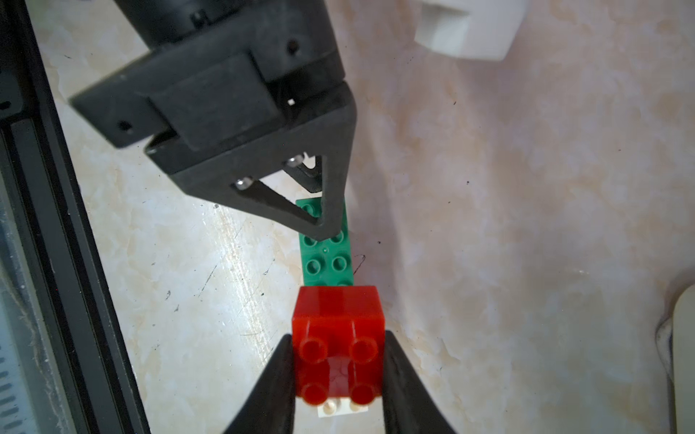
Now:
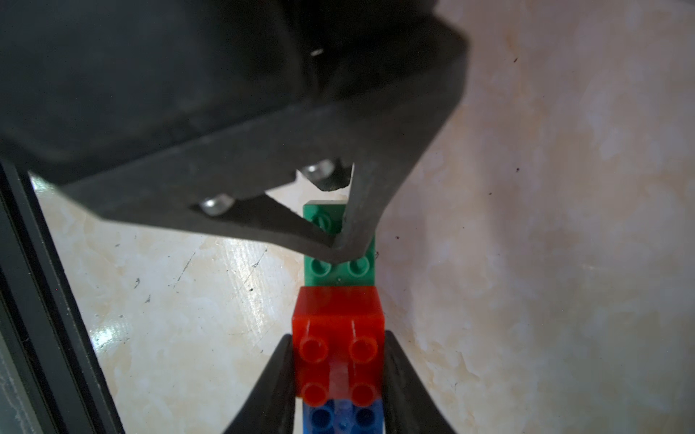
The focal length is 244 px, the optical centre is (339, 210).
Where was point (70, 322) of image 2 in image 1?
[111, 333]
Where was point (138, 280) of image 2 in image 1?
[169, 292]
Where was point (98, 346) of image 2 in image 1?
[132, 354]
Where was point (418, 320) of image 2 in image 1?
[403, 311]
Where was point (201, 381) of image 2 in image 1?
[220, 380]
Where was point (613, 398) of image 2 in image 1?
[579, 372]
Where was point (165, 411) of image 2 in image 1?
[188, 412]
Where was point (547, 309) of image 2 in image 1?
[509, 294]
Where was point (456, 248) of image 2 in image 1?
[427, 248]
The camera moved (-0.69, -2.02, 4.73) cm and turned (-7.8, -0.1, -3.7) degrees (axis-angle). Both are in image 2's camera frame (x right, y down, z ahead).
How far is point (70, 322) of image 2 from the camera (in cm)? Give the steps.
Same point in image 1: (111, 333)
Lens distortion: small, but non-square pixels can throw off triangulation
Estimated depth: about 18.7 cm
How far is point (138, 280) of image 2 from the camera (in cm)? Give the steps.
Same point in image 1: (169, 292)
Lens distortion: small
Without the rotation = (169, 292) rotated by (7.8, 0.1, 3.7) degrees = (171, 246)
Parallax in y = 246 - 280 = -34 px
Pixels from centre = 246 - 210 = 36 px
Depth = (focal length * move down - pixels from centre * move ahead) / parallax = (244 * (-2.02) - 36 * 4.73) / (-34) = (-492.88 - 170.28) / (-34) = -663.16 / (-34) = 19.5 cm
